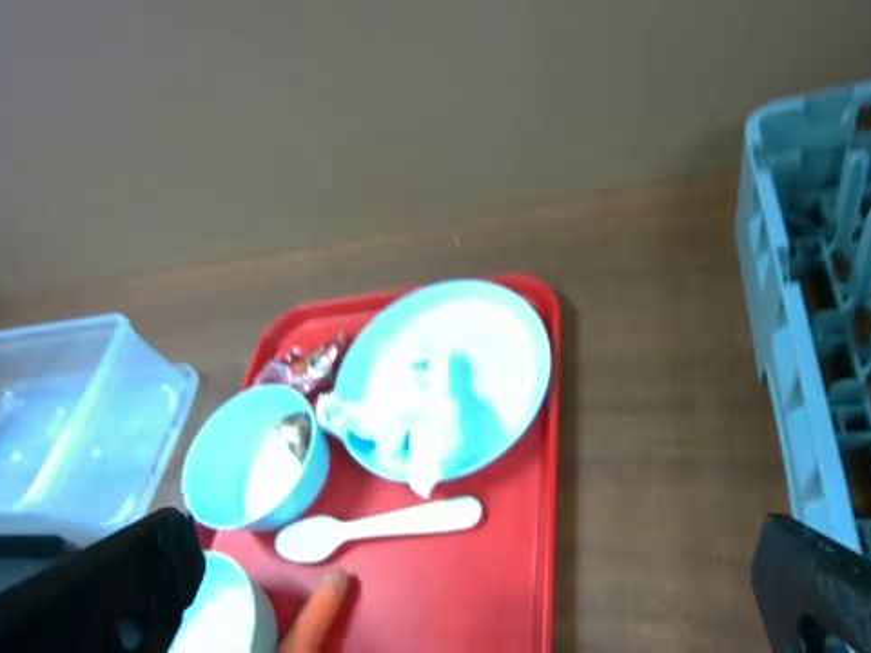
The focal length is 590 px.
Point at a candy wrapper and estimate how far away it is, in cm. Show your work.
Position in the image: (302, 370)
Edge pixels: (256, 384), (340, 359)
Size in the image = √((340 - 256)² + (384 - 359)²) = 88 px
Physical size ≈ 8.3 cm
Distance from the camera = focal length × physical size / size in the image = 590 × 8.3 / 88 = 55.6 cm
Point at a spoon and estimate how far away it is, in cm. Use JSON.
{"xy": [309, 537], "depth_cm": 43.6}
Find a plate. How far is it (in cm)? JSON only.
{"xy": [467, 318], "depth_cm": 51.0}
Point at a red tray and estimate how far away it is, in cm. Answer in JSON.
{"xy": [450, 592], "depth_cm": 38.9}
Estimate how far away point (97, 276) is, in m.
0.769
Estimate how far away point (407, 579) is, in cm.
40.4
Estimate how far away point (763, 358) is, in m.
0.390
